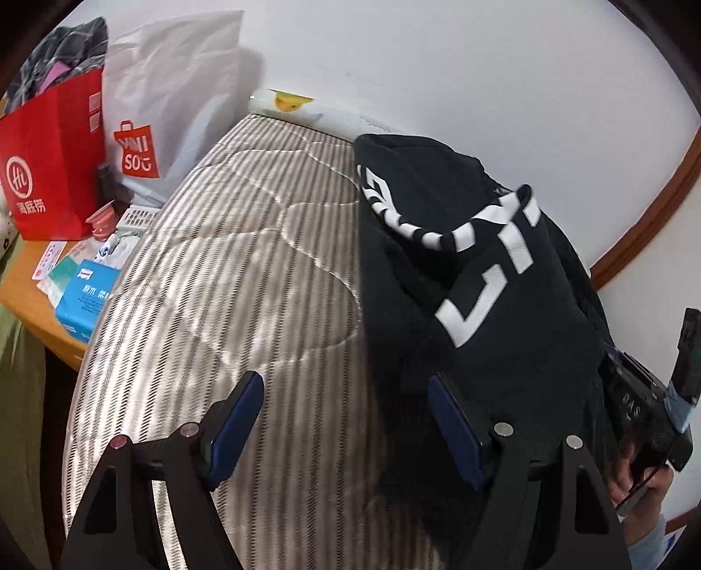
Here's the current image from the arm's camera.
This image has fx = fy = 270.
Depth reading at pixel column 282, row 437?
Options: 241 mm | 123 mm
123 mm

Work out how far pixel column 331, row 108 is from the camera's viewpoint.
Options: 319 mm | 215 mm
319 mm

depth of pixel column 228, row 470
Options: 66 mm | 118 mm
66 mm

At what distance from the camera does pixel column 231, row 514 appear?
Options: 58 mm | 89 mm
89 mm

